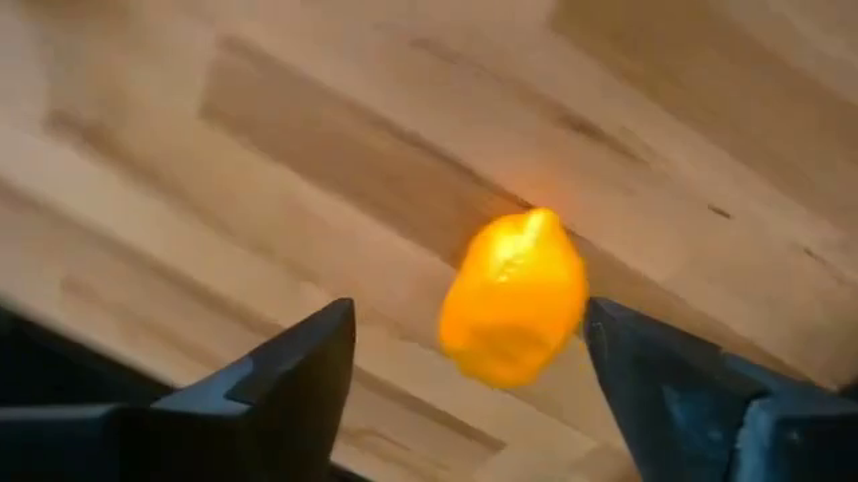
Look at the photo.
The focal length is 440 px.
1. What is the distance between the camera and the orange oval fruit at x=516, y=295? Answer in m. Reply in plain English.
Along the camera's viewing axis, the orange oval fruit at x=516, y=295 is 0.147 m out.
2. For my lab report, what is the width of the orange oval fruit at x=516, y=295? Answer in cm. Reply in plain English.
The physical width of the orange oval fruit at x=516, y=295 comes out to 4.5 cm.
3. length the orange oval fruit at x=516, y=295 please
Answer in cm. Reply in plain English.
The length of the orange oval fruit at x=516, y=295 is about 6.8 cm.
